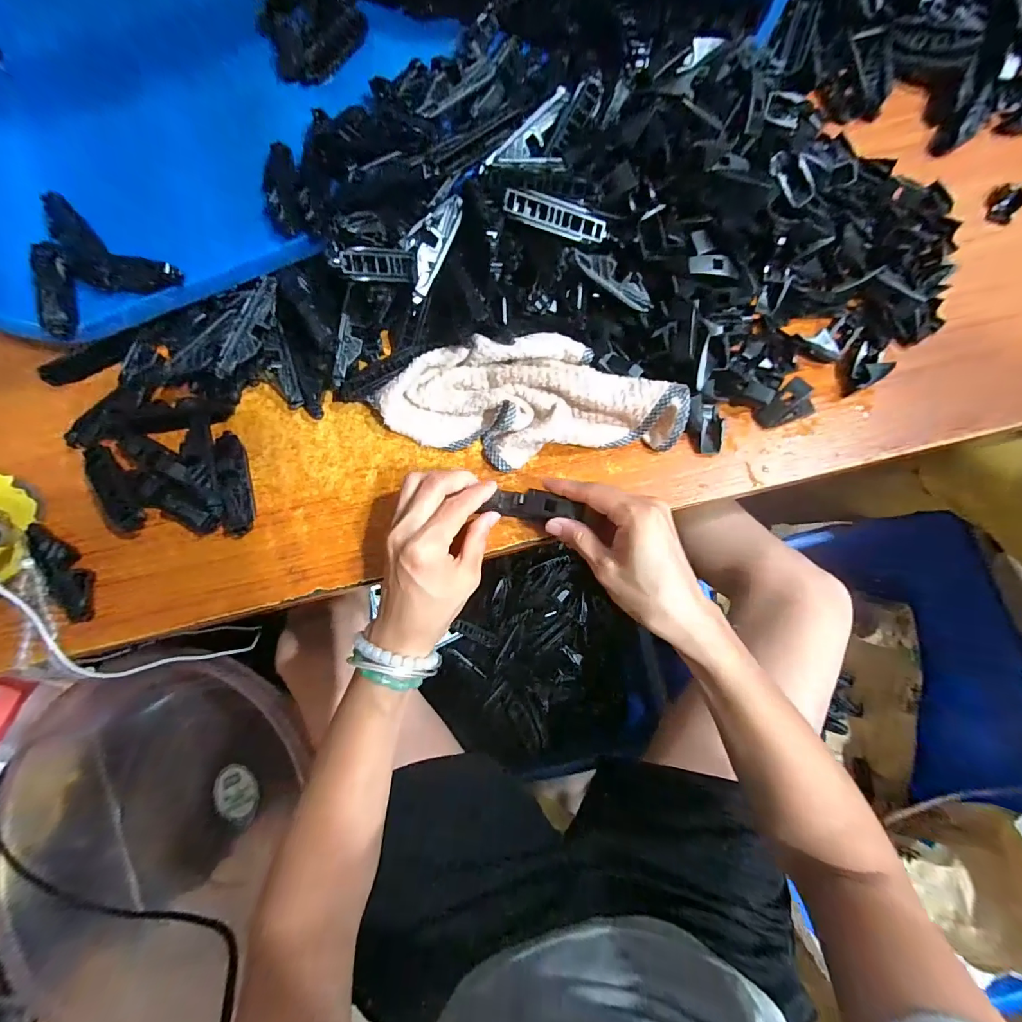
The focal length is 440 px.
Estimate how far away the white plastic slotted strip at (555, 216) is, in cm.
31.0
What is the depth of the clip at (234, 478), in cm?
32.8
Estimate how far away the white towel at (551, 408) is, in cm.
33.3
